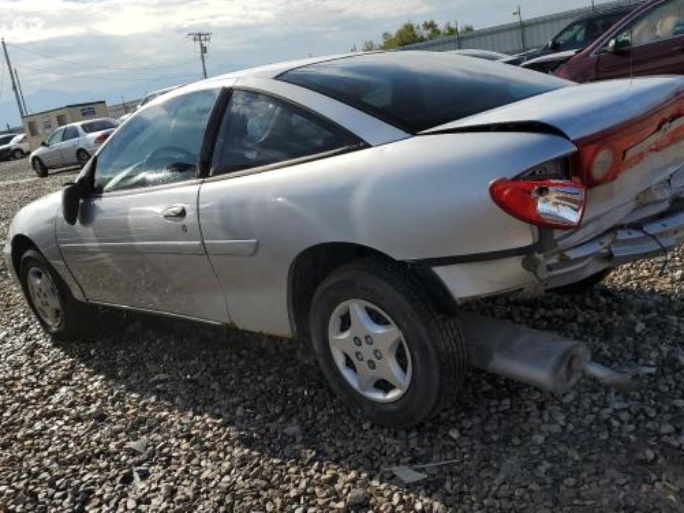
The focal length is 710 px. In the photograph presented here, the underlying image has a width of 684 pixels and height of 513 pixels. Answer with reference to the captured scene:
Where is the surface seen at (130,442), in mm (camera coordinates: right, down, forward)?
(-1013, 893, 3499)

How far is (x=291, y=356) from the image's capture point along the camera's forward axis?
13.1ft

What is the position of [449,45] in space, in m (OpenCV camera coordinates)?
(4.50, -8.81, 29.38)

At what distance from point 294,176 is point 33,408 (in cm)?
222

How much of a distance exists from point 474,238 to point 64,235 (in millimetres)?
2907

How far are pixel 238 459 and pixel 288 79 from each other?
68.2 inches

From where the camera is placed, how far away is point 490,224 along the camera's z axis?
2437 mm

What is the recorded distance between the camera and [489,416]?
300cm

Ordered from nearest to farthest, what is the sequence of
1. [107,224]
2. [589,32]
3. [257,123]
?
[257,123] < [107,224] < [589,32]

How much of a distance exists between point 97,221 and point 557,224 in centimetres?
271

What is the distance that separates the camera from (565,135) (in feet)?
8.15

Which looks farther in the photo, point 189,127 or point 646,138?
point 189,127

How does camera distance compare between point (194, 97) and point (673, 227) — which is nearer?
point (673, 227)

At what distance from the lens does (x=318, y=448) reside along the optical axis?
10.2 ft

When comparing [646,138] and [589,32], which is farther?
[589,32]

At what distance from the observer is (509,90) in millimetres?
3314

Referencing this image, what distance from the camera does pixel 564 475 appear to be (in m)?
2.54

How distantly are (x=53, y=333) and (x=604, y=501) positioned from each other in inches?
152

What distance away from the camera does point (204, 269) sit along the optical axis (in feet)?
11.5

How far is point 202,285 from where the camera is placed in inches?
142

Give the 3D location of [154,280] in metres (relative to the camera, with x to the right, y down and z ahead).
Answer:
(-1.00, 0.13, 3.88)

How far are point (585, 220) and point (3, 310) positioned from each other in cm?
519

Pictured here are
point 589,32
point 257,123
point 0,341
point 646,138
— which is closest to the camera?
point 646,138
